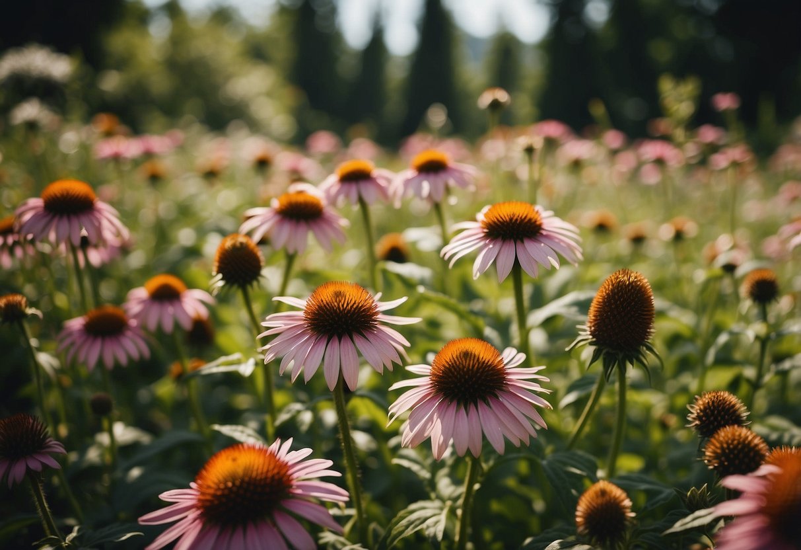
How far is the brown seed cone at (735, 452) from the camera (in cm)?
43.8
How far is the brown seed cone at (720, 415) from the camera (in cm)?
47.0
